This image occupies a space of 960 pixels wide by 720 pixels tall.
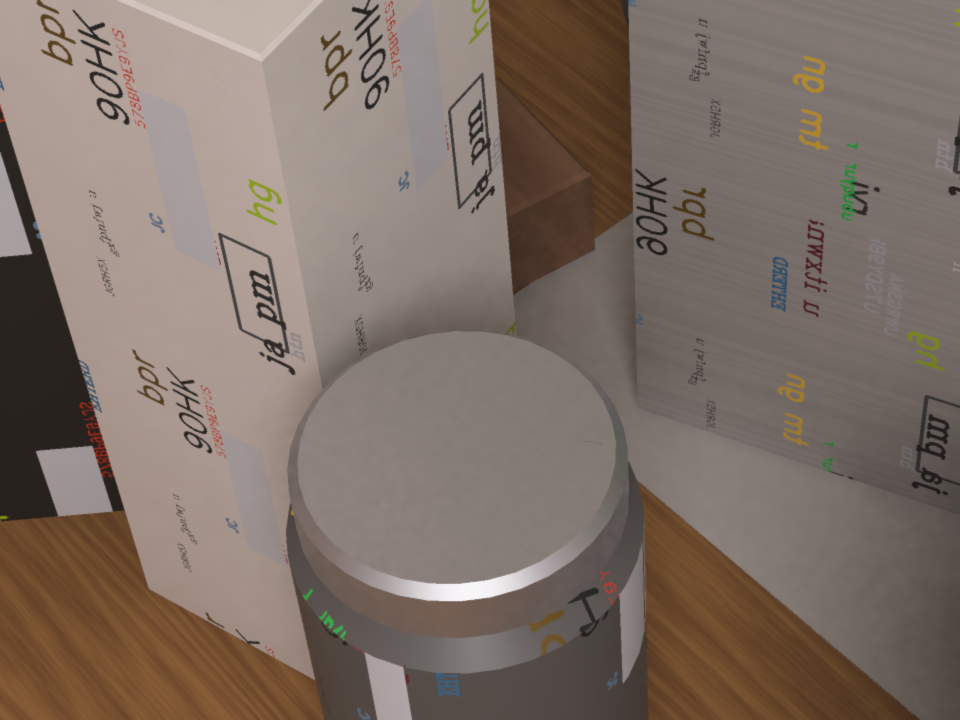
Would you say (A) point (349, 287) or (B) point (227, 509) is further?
(B) point (227, 509)

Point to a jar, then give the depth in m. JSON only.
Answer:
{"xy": [469, 537], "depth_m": 0.391}

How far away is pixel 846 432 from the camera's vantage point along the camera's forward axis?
22.28 inches

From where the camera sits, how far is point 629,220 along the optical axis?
641mm

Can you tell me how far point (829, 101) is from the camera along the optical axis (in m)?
0.49

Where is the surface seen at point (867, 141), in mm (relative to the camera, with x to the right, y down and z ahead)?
(81, -46, 491)

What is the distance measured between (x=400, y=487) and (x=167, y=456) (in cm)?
12.7

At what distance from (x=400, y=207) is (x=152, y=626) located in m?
0.16

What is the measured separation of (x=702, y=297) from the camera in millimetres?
553

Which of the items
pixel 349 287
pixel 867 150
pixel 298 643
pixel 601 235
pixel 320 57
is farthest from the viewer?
pixel 601 235

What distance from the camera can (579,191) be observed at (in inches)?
24.12

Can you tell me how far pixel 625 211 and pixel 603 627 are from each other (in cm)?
25.4

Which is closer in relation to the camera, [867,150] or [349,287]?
[349,287]

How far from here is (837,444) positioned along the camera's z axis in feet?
1.87

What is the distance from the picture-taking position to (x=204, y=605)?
55.9cm

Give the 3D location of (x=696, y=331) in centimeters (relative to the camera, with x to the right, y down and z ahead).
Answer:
(5.2, -0.7, 56.4)

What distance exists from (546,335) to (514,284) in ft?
0.06

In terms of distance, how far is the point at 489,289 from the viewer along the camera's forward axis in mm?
499
